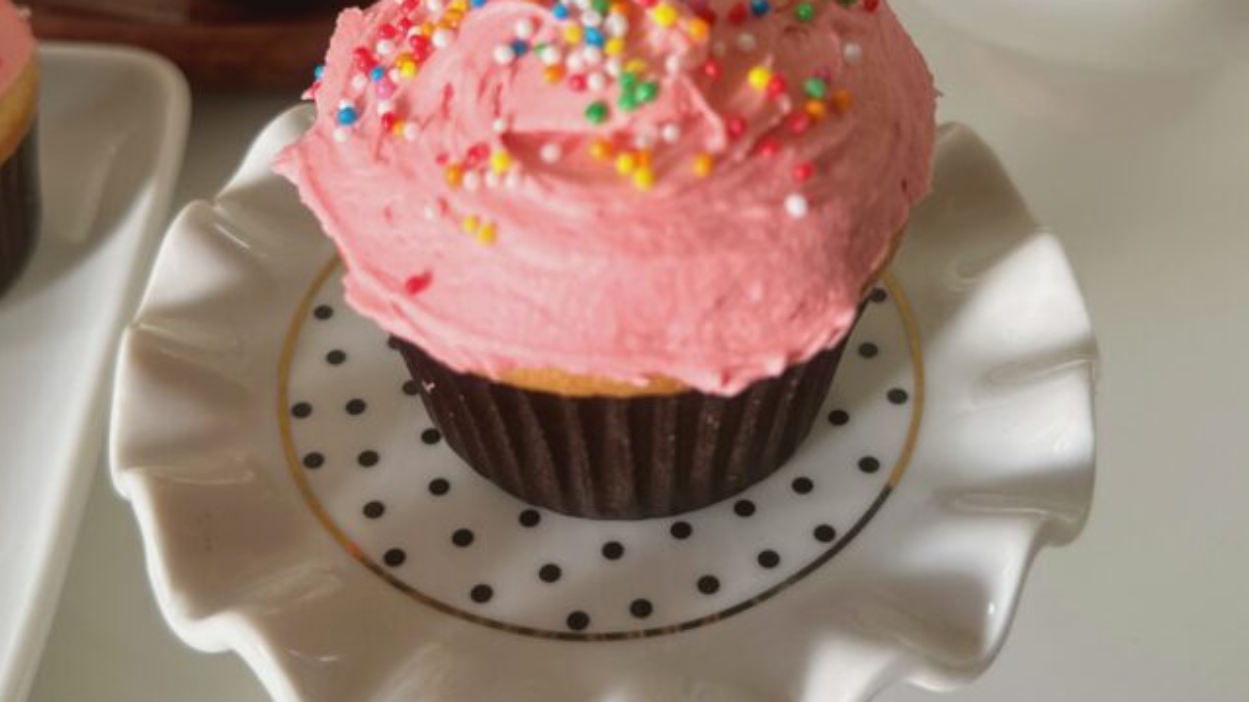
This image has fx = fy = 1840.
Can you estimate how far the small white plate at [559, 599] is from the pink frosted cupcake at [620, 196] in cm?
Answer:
6.7 cm
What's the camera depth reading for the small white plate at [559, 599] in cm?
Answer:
28.0 cm
